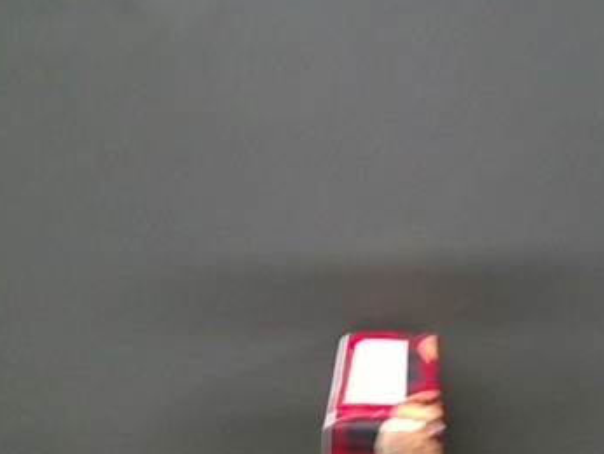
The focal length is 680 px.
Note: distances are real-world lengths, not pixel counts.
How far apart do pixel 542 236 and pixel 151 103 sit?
0.608 feet

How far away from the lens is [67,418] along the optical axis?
1.154 ft

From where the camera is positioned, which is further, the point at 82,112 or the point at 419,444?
the point at 82,112

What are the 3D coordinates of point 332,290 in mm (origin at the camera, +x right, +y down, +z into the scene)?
(15, 30, 320)

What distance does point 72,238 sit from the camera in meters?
0.33

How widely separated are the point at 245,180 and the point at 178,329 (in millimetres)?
79

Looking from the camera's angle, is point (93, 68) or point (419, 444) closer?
point (419, 444)

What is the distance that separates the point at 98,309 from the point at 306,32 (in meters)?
0.16

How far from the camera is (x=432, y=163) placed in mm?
305

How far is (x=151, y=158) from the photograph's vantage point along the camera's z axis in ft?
1.04

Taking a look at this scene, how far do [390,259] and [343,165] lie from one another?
0.159 ft

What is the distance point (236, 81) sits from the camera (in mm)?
307

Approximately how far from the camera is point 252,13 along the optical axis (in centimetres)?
30.0

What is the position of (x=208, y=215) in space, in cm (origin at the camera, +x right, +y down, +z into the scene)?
(-4.1, -0.4, 31.9)

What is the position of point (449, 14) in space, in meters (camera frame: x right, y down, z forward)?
(0.063, -0.089, 0.291)

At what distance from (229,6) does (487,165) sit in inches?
5.08

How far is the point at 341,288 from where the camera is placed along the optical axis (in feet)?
1.05

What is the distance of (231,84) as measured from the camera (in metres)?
0.31

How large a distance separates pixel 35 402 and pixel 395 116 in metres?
0.23

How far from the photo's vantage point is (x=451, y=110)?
29.9 centimetres
